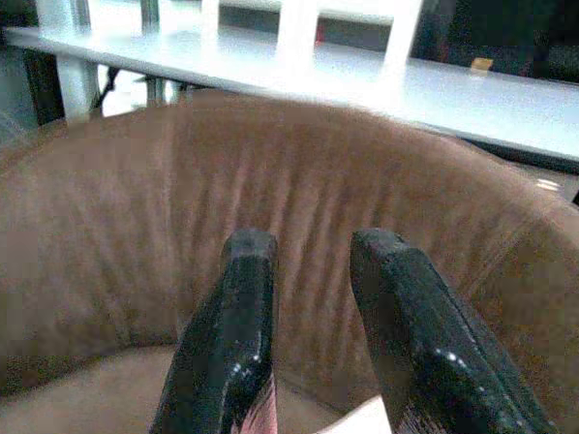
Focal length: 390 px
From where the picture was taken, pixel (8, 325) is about 47.0 cm away.
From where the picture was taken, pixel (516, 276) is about 38.0 cm away.
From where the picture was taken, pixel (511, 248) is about 39.7 cm away.
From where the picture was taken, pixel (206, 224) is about 52.3 cm away.
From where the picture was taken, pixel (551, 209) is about 41.2 cm away.
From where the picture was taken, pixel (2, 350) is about 47.7 cm away.
